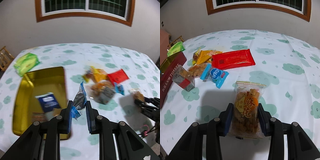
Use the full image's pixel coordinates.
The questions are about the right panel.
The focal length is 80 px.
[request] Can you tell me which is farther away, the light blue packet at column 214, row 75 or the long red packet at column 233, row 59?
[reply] the long red packet
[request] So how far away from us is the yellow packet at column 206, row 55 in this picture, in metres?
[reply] 0.208 metres
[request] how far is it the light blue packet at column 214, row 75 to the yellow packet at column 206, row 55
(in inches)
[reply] 4.0 inches
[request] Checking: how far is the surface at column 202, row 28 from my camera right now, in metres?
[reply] 1.035 metres
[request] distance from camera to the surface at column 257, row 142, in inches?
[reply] 3.3 inches
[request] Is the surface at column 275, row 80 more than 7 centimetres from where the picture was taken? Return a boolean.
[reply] true
